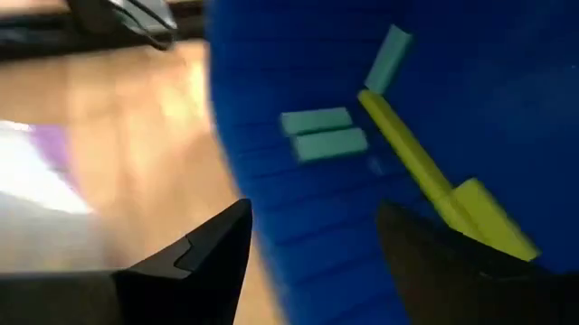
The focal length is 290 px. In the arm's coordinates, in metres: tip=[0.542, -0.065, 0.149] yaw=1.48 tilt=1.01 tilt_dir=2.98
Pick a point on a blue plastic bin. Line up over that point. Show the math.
Blue plastic bin: at (507, 107)
Going straight down, the gripper lands at: (282, 299)
Error right in the picture: about 0.169 m
Error up in the picture: about 0.127 m
Picture right, in the arm's axes = (cos(yaw), sin(yaw)) = (cos(1.48), sin(1.48)) = (0.091, 0.996)
Picture up, in the arm's axes = (-sin(yaw), cos(yaw)) = (-0.996, 0.091)
Move = error right * picture right + error up * picture up = 0.169 * (0.091, 0.996) + 0.127 * (-0.996, 0.091) = (-0.111, 0.180) m
Goal = tip + move = (0.542, -0.065) + (-0.111, 0.180) = (0.431, 0.115) m
Distance to move = sqrt((-0.111)^2 + 0.180^2) = 0.211 m
Lined up already (within 0.02 m)? 0.211 >= 0.02, so no
